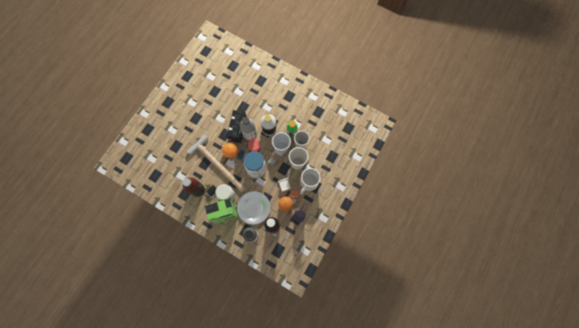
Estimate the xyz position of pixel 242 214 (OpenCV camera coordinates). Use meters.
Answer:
(-0.207, 0.219, 1.456)

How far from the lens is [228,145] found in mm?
1485

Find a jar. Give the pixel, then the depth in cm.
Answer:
(255, 165), 138.1 cm

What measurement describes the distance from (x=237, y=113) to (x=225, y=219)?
47.8cm

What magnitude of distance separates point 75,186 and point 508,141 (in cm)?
299.5

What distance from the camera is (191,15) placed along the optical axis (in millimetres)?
2589

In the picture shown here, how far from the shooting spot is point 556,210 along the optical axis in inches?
87.63

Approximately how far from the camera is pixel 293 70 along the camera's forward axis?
65.02 inches

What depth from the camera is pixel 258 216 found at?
1.459 meters

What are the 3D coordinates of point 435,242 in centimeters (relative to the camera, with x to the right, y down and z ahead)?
(94.6, 51.2, 216.5)

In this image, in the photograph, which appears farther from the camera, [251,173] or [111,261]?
[111,261]

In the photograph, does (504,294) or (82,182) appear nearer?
(504,294)

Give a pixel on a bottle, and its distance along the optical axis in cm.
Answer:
(248, 128), 142.2 cm

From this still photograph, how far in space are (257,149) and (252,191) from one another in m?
0.194

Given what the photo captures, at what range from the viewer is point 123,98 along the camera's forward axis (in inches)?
94.73

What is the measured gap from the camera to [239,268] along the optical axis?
2.113 metres

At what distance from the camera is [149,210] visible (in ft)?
7.222

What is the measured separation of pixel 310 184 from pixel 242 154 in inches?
13.23

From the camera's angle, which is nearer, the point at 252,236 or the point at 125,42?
the point at 252,236
